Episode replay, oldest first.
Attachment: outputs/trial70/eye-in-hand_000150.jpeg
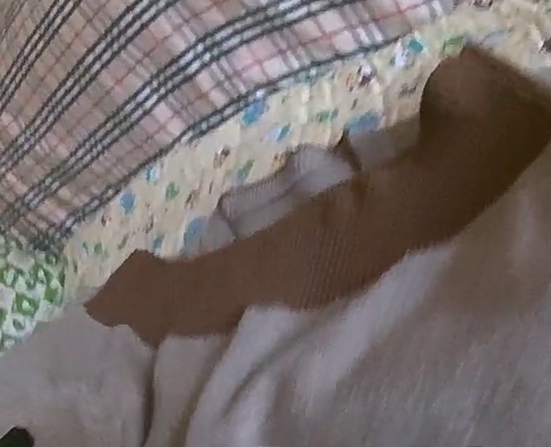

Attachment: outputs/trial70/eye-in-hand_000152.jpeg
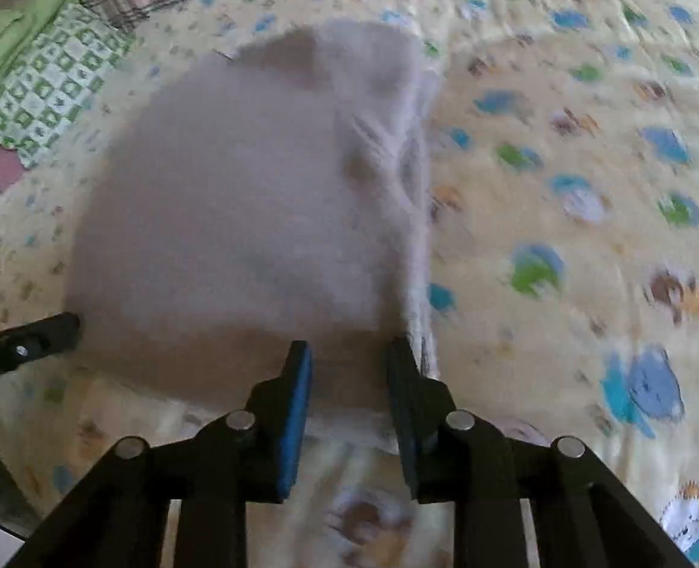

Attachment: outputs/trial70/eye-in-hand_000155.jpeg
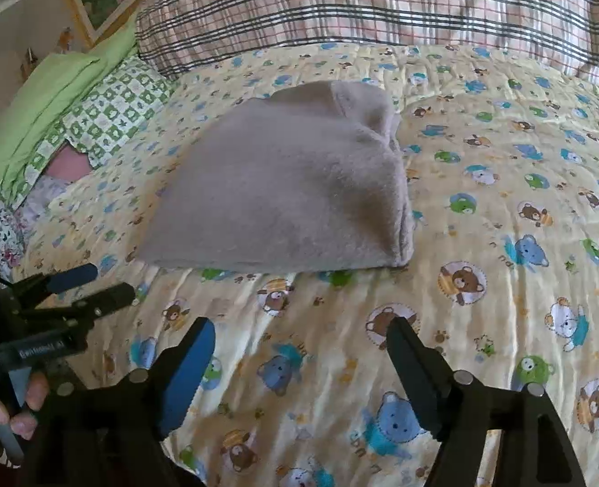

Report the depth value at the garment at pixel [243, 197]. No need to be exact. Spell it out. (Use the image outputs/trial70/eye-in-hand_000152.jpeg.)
One hundred sixty millimetres
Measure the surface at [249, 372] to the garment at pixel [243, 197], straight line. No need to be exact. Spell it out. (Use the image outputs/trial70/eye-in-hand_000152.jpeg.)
Seventy-nine millimetres
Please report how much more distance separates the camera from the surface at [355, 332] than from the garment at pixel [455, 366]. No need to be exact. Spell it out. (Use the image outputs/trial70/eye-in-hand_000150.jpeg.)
Forty-nine millimetres
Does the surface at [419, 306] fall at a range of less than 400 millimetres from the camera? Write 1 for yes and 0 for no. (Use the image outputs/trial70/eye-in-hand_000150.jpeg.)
1
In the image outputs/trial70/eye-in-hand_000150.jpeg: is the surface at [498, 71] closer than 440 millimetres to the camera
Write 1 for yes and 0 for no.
1
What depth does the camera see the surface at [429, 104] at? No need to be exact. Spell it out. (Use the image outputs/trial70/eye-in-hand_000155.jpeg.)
Three hundred twenty-eight millimetres
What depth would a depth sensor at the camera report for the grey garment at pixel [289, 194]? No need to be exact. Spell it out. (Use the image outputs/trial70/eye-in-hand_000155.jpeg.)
Two hundred six millimetres
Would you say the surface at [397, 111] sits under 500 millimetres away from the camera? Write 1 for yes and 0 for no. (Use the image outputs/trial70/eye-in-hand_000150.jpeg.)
1
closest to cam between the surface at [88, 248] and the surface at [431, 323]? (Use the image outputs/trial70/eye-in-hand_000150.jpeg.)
The surface at [431, 323]
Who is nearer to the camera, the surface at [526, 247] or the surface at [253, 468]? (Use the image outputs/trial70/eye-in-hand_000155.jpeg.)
The surface at [253, 468]
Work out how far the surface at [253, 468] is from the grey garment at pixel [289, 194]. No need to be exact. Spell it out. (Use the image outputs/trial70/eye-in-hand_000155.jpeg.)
One hundred eighty-nine millimetres
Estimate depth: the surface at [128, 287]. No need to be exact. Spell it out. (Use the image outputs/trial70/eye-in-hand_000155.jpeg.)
One hundred eighty-five millimetres
